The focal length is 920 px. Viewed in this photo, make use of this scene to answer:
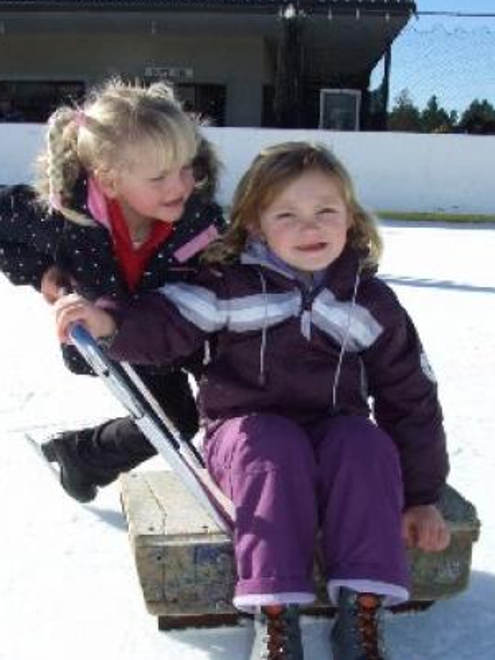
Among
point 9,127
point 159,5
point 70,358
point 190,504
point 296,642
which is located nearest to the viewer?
point 296,642

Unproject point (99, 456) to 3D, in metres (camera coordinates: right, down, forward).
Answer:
(-0.29, 0.25, 1.79)

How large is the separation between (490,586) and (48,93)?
46.2 feet

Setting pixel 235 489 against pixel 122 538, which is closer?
pixel 235 489

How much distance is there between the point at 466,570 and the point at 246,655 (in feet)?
1.23

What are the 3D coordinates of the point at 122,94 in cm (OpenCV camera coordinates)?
(-21, -40, 157)

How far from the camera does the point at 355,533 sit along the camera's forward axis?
1253 millimetres

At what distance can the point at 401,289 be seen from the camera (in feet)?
15.2

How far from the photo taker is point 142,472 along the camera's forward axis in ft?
5.38

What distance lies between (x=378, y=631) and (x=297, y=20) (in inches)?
436

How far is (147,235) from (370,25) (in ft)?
38.2

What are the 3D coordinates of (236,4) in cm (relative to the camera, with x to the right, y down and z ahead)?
(-15, -419, 1217)

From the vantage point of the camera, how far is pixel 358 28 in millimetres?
12841

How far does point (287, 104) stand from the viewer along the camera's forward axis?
1115 cm

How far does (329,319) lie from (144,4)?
39.0 ft

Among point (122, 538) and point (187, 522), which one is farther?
point (122, 538)

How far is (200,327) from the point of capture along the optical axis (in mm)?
1501

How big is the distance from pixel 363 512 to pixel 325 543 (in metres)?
0.07

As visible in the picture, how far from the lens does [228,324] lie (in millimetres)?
1500

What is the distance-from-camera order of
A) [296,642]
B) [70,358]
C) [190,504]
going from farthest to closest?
[70,358]
[190,504]
[296,642]

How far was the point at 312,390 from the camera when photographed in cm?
146

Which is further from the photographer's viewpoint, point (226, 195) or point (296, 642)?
point (226, 195)

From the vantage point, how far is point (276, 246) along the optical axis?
148 centimetres
